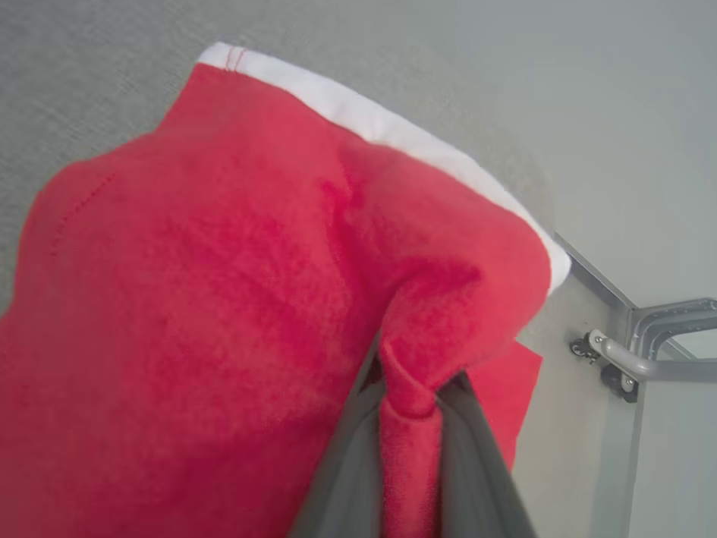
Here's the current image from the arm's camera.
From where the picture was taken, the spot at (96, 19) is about 19.9 cm away.
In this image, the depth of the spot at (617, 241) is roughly 61.2 cm.
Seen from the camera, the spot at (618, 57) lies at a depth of 42.1 cm.
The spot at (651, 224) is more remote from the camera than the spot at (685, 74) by 15.9 cm.
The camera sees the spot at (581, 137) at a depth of 51.6 cm.
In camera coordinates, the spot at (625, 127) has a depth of 47.4 cm.
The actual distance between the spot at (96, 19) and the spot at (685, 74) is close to 54.7 cm.
